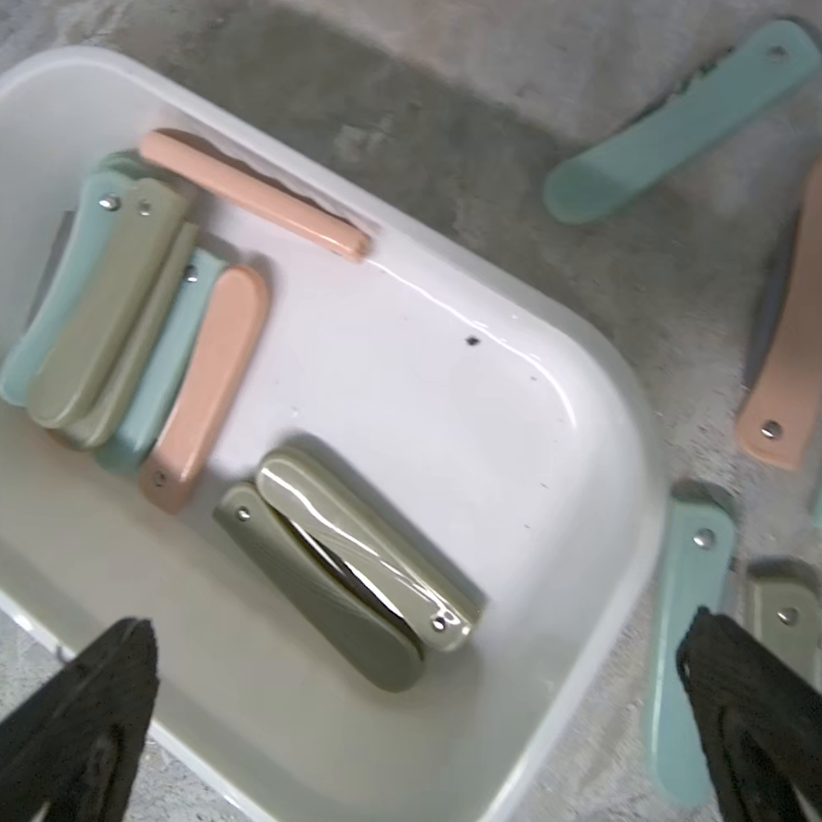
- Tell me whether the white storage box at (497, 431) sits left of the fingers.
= Nope
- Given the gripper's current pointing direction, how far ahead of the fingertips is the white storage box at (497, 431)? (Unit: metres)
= 0.108
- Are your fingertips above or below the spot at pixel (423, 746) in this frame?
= Above
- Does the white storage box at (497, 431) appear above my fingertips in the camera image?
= Yep
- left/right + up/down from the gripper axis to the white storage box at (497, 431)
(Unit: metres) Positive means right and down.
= [0.032, 0.036]
